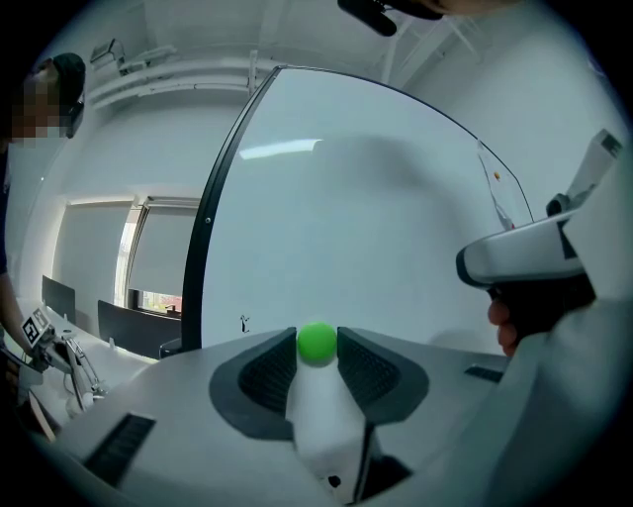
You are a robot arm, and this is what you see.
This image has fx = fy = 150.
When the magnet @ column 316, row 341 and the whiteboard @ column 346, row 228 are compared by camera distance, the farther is the whiteboard.
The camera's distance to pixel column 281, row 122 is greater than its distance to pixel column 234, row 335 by 5 cm.
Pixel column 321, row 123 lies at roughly 17 cm from the camera.
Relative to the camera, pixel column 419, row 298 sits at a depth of 13 cm.
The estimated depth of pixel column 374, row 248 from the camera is 14 cm.
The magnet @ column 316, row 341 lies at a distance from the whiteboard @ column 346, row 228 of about 10 cm.
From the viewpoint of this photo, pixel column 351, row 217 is 14 cm away.
